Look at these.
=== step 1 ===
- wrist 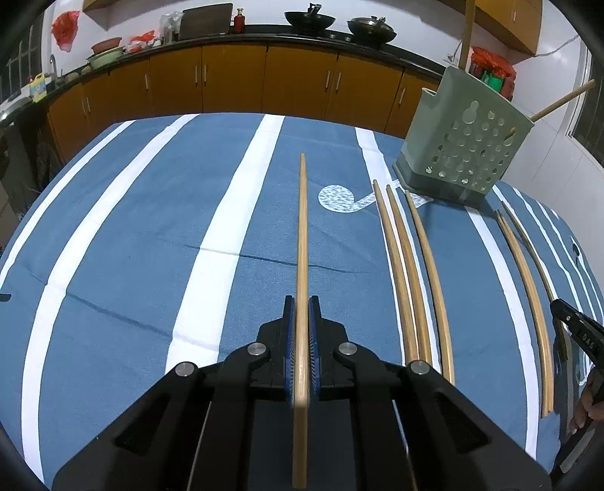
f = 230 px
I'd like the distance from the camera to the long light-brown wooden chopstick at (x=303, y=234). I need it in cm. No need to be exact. 16 cm
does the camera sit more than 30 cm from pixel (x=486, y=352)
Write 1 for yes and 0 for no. 0
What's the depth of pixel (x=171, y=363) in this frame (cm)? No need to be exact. 10 cm
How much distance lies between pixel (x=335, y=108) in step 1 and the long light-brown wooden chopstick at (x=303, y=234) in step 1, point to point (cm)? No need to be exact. 132 cm
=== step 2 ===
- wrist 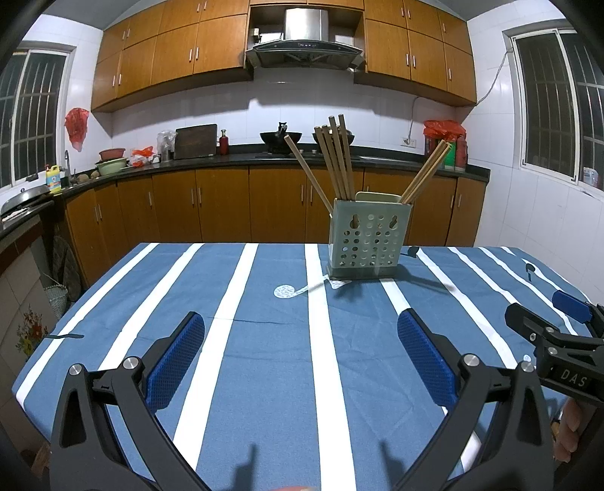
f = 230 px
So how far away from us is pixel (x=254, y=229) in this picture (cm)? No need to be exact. 162 cm
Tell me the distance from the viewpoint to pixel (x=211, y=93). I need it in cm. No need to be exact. 169 cm
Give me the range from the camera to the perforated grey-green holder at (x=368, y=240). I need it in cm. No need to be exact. 38 cm
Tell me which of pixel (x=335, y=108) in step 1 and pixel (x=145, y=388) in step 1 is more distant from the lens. Pixel (x=335, y=108) in step 1
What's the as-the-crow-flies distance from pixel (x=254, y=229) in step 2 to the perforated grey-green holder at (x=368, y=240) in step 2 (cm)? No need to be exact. 132 cm
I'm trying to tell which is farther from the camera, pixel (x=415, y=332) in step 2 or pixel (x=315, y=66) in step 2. Pixel (x=315, y=66) in step 2
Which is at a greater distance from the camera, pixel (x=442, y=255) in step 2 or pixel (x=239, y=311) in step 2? Pixel (x=442, y=255) in step 2
